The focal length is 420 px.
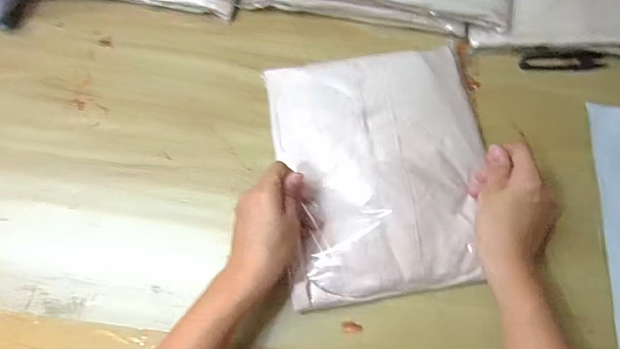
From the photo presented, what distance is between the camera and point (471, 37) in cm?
47.4

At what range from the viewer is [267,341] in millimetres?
386

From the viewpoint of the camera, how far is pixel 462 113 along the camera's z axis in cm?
43.1

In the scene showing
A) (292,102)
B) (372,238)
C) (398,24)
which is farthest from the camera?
(398,24)

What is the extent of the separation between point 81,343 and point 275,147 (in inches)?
9.83

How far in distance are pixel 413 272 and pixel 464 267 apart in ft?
0.156

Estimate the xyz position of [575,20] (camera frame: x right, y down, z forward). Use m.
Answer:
(0.296, -0.172, 0.459)

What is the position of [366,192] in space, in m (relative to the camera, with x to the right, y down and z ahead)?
(0.054, 0.017, 0.396)

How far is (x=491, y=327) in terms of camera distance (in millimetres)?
371

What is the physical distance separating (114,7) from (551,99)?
0.517m

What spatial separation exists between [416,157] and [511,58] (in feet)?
0.603

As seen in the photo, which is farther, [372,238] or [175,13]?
[175,13]

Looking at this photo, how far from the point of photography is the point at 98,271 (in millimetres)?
411

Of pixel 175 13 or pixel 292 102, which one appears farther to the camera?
pixel 175 13

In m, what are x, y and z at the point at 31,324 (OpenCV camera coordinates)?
(-0.251, 0.135, 0.394)

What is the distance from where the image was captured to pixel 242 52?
0.500 m

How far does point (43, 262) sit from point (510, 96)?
50.7 cm

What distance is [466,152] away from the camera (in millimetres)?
415

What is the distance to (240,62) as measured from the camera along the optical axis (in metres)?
0.498

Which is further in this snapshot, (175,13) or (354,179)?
(175,13)

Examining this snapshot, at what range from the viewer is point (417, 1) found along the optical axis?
1.487ft

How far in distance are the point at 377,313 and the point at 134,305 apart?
0.735ft

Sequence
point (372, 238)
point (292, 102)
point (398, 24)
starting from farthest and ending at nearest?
point (398, 24) > point (292, 102) > point (372, 238)
